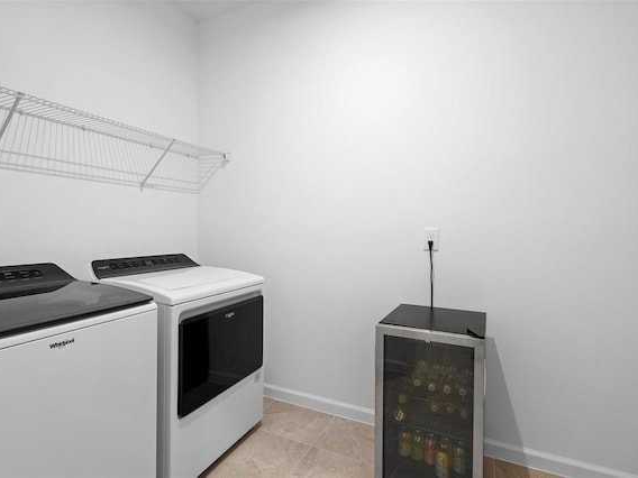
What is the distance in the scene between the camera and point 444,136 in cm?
189

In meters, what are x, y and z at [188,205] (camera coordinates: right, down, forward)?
(-0.93, -0.24, 2.59)

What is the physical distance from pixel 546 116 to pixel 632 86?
1.08 ft

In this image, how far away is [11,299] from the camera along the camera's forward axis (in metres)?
1.29

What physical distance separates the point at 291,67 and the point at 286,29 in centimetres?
25

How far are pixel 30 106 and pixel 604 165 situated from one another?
2.59 metres

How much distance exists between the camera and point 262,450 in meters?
1.89

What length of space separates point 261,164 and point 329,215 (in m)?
0.61

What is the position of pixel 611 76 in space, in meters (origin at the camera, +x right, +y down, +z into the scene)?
(1.29, -0.71, 1.57)

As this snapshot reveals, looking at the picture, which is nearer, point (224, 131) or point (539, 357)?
point (539, 357)

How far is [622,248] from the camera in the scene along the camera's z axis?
1574 millimetres

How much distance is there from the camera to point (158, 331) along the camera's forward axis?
5.05ft

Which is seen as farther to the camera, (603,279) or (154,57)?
(154,57)

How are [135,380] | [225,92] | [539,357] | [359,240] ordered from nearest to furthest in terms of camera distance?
[135,380] < [539,357] < [359,240] < [225,92]

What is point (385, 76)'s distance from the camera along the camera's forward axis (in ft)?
6.65

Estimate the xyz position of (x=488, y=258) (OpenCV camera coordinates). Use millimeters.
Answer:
(856, 99, 1819)

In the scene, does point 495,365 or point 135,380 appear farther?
point 495,365

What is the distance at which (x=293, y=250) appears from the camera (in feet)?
7.63

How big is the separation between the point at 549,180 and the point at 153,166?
2.26m

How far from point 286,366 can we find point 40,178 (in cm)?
170

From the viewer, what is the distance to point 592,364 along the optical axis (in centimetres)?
164

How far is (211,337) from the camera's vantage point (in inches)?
66.6

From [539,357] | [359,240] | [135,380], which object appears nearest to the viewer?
[135,380]
